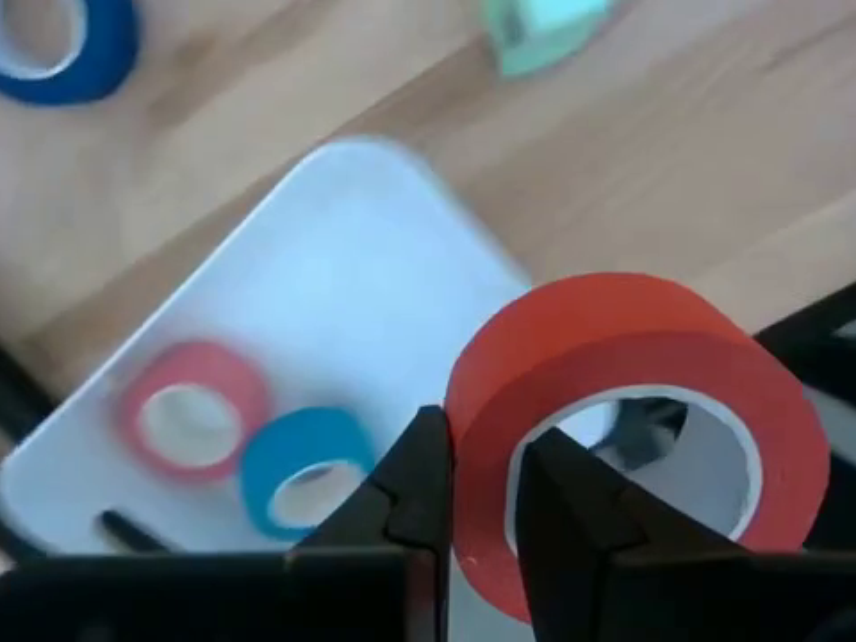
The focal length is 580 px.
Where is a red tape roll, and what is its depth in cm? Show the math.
Pixel: (193, 409)
Edge pixels: (141, 374), (245, 443)
Span in pixels = √((245 − 141)² + (443 − 374)²) = 125 px
Actual span ≈ 5.8 cm
Distance from the camera = focal length × actual span ÷ span in pixels = 580 × 5.8 ÷ 125 = 26.9 cm
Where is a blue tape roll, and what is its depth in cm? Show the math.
Pixel: (307, 457)
Edge pixels: (250, 516), (351, 415)
Span in pixels = √((351 − 250)² + (516 − 415)²) = 143 px
Actual span ≈ 6.4 cm
Distance from the camera = focal length × actual span ÷ span in pixels = 580 × 6.4 ÷ 143 = 26.0 cm
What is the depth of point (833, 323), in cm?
27.5
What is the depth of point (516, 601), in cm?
10.0
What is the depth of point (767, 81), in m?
0.233
